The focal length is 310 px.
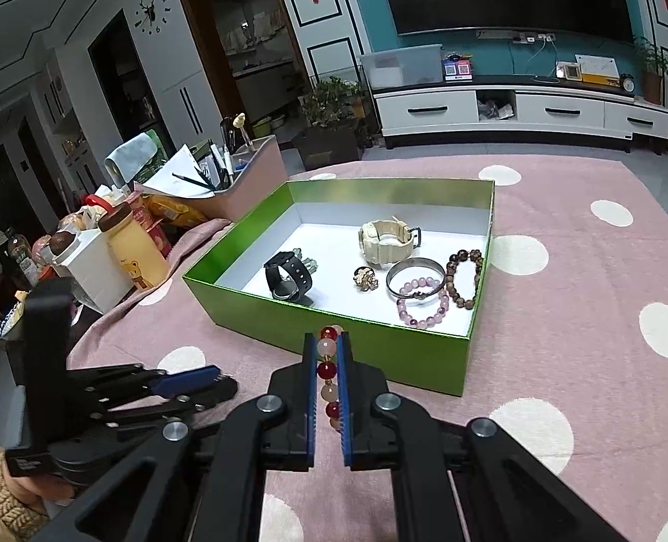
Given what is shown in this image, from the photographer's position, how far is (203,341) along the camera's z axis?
322 millimetres

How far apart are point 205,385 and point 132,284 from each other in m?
0.382

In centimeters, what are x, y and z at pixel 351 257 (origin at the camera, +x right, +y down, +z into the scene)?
(2.0, -1.5, 36.5)

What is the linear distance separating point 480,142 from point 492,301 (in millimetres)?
1725

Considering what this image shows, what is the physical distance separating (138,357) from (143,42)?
128.66 inches

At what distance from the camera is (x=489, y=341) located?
0.762 ft

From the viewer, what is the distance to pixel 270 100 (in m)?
3.111

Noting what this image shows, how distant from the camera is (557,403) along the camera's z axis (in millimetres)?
169

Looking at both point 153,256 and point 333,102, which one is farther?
point 333,102

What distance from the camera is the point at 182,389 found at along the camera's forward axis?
19.4cm

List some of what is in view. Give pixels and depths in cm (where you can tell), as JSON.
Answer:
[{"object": "pink bead bracelet", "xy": [422, 306]}, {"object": "cream watch", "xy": [386, 237]}, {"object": "yellow bear bottle", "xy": [136, 251], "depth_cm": 40.9}, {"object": "metal bangle", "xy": [415, 272]}, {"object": "brown bead bracelet", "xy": [464, 279]}, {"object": "TV cabinet", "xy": [520, 112], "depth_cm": 135.8}]

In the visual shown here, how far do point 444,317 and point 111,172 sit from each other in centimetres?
67.8

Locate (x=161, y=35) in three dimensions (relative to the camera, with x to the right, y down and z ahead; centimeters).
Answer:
(-157.8, -215.5, 188.7)

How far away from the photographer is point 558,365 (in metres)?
0.191

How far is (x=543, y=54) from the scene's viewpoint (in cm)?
124.3

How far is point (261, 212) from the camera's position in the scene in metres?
0.386

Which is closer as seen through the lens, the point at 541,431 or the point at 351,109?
the point at 541,431

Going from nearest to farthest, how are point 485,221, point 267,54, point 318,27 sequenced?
point 485,221 → point 318,27 → point 267,54
